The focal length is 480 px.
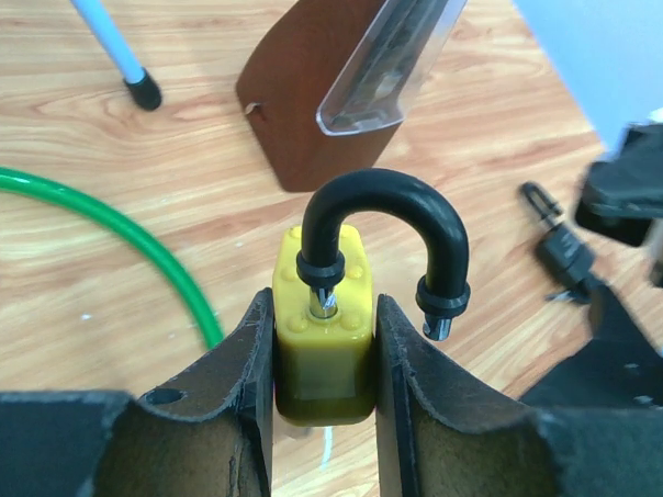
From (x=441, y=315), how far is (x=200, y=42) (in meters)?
0.354

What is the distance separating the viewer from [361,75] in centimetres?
28.9

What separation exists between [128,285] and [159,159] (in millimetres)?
92

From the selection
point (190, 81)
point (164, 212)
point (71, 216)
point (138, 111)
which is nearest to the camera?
point (71, 216)

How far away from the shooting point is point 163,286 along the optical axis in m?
0.290

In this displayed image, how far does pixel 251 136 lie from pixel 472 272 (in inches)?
8.68

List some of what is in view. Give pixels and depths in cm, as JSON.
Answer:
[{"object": "shackle", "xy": [391, 196], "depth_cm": 8.9}, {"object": "padlock", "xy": [324, 338], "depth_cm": 11.0}]

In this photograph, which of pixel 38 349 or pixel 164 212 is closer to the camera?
pixel 38 349

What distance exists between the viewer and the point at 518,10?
670 millimetres

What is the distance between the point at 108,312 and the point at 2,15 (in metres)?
0.213

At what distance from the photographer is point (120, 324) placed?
0.888ft

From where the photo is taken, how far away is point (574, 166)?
0.571 metres

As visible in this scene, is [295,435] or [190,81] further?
[190,81]

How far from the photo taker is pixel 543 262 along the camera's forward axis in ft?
1.514

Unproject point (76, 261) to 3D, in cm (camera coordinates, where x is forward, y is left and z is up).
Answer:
(27.3, 14.7, -0.8)

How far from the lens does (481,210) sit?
457 mm

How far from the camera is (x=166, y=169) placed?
32.2cm

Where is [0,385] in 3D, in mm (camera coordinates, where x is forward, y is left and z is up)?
(234, 164, -68)
